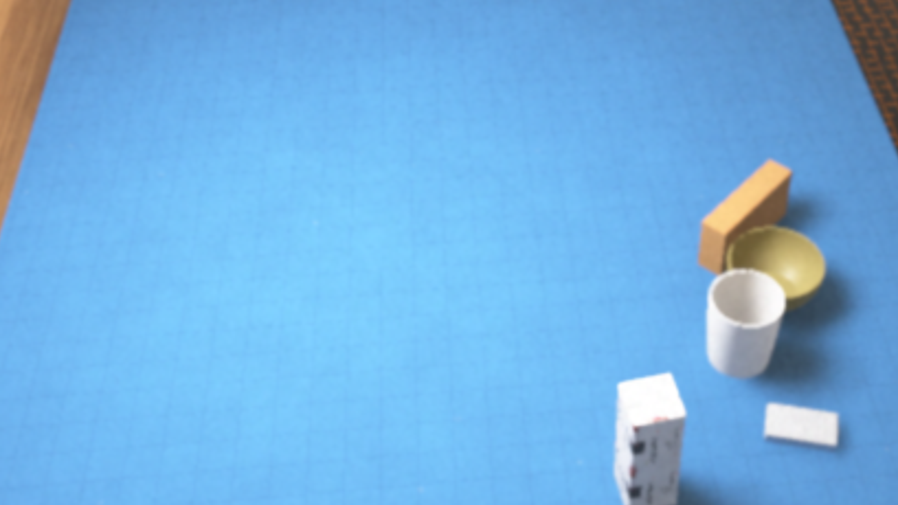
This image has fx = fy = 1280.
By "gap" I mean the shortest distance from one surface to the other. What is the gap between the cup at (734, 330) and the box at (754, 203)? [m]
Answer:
approximately 0.06 m
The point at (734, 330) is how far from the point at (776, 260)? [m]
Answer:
approximately 0.16 m
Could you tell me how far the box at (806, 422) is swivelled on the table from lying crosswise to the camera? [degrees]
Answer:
approximately 14 deg
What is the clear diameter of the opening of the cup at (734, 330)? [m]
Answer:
approximately 0.06 m
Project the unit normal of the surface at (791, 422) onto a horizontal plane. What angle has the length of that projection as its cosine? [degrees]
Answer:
approximately 90 deg
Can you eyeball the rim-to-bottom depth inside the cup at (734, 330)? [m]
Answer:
approximately 0.07 m
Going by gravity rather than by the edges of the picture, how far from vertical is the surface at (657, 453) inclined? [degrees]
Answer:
approximately 0 deg
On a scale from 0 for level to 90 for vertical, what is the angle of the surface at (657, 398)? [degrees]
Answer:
approximately 0 deg
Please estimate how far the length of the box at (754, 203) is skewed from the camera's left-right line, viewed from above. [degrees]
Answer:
approximately 46 deg
